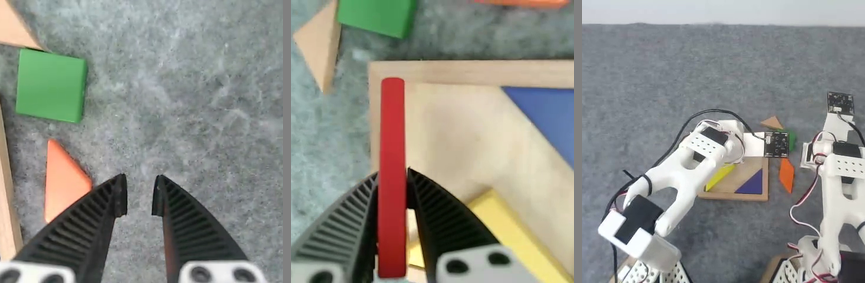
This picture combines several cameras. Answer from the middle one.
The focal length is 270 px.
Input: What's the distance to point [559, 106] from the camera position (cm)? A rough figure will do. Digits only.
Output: 11
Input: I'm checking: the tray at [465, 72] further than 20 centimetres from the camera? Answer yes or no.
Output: no
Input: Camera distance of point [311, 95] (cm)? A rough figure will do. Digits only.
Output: 15
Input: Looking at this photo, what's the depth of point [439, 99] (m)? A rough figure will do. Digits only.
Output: 0.13
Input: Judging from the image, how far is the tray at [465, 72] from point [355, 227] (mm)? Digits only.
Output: 75
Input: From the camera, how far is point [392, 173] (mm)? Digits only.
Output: 90
